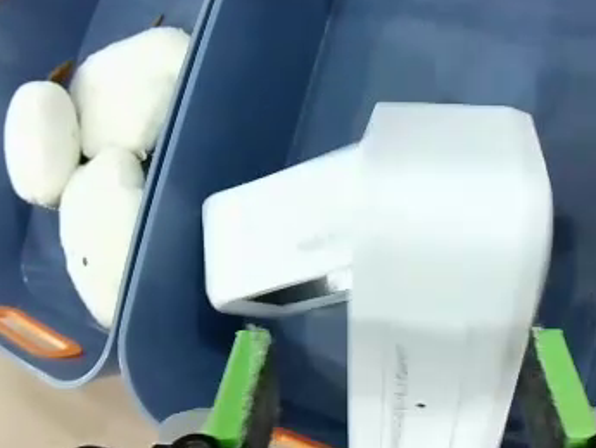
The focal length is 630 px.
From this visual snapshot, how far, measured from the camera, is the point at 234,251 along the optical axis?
257 mm

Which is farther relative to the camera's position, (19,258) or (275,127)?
(19,258)

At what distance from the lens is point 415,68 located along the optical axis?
31.7 centimetres

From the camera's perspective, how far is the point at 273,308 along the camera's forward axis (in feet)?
0.868

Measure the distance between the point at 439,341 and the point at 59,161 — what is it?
0.912ft

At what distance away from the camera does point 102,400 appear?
400mm

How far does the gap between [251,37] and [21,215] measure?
245 mm

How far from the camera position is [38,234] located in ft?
1.441

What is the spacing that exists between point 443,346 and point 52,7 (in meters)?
0.376

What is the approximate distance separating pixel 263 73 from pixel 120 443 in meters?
0.254

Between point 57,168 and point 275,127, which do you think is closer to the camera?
point 275,127

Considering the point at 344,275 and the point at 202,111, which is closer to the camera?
the point at 344,275

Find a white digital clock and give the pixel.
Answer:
[448,293]

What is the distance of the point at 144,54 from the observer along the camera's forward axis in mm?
354

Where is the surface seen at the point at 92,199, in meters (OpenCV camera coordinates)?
(-0.117, -0.013, 0.345)

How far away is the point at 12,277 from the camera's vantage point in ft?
1.409

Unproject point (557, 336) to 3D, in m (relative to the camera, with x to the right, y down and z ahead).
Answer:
(0.059, 0.027, 0.135)

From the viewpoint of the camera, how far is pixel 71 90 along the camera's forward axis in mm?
380
